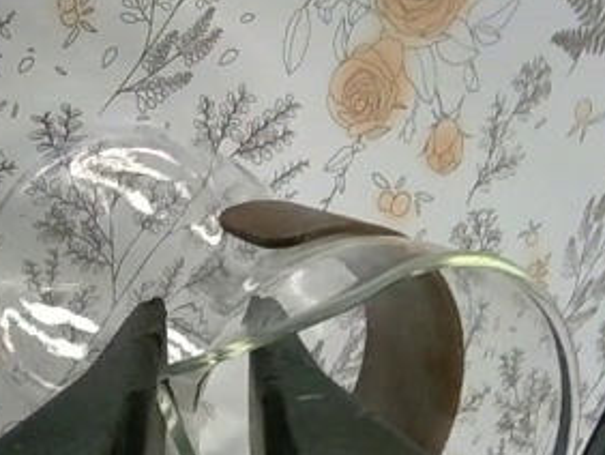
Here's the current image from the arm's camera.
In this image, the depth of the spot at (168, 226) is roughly 254 mm.
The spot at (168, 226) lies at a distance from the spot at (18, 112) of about 57 mm.
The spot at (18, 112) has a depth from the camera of 224 mm.
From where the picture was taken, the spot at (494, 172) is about 313 mm away.
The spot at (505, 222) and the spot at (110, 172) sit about 154 mm from each other.
